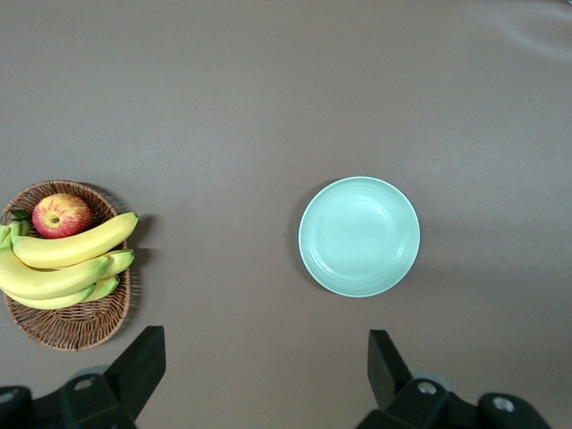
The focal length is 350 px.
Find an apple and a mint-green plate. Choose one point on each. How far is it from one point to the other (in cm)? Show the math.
Apple: pixel (63, 214), depth: about 51.0 cm
Mint-green plate: pixel (358, 236), depth: about 58.6 cm
Gap across the image: about 45.5 cm
Depth gap = 58.6 - 51.0 = 7.6 cm
Distance = sqrt(gap across the image^2 + depth gap^2) = sqrt(45.5^2 + 7.6^2) = 46.1 cm
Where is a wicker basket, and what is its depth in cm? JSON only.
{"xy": [76, 328], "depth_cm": 58.3}
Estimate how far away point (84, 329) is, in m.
0.582
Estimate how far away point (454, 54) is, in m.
0.568
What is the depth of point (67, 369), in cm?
60.1
